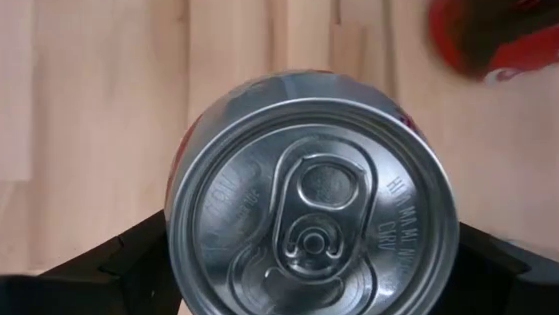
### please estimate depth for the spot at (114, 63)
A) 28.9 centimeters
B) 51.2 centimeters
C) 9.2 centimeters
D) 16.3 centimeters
A) 28.9 centimeters

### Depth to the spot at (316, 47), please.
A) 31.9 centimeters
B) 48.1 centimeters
A) 31.9 centimeters

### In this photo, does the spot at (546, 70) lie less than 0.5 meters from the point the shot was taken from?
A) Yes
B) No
A) Yes

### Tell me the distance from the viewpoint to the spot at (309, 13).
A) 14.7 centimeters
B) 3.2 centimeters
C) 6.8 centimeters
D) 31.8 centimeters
D) 31.8 centimeters

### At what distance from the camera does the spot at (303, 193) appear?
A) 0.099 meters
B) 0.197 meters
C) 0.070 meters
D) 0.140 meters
C) 0.070 meters

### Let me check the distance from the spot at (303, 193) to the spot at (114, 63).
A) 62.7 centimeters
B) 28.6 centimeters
B) 28.6 centimeters

